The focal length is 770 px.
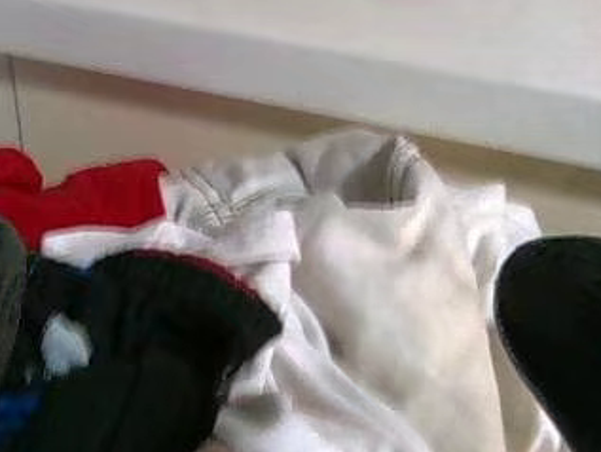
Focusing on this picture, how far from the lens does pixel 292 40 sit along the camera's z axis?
337 mm

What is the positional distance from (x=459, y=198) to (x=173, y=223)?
114 mm

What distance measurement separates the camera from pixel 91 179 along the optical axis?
1.115ft

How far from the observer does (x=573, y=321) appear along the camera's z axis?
0.09 meters

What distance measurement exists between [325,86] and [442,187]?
79mm

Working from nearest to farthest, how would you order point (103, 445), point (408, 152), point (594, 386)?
1. point (594, 386)
2. point (103, 445)
3. point (408, 152)

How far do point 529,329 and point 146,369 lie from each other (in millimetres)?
97

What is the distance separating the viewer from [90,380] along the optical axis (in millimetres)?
167

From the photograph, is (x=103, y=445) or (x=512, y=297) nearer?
(x=512, y=297)

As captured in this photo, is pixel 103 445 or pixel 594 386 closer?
pixel 594 386

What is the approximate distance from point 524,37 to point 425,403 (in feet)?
0.69

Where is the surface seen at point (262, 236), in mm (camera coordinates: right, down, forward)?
(-13, 3, 245)

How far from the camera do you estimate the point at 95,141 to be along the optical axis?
410 mm

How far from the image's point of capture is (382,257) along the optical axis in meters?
0.25

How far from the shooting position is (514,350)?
10.5 centimetres

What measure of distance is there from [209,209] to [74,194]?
68 mm

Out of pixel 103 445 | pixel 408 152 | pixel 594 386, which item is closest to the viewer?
pixel 594 386

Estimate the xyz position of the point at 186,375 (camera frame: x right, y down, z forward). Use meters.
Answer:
(-0.026, 0.034, 0.174)

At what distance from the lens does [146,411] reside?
16.5 centimetres

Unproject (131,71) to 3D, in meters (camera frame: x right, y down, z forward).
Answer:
(-0.083, -0.075, 0.365)

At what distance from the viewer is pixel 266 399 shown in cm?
18.0

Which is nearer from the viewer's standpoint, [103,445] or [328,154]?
[103,445]

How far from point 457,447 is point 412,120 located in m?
0.17
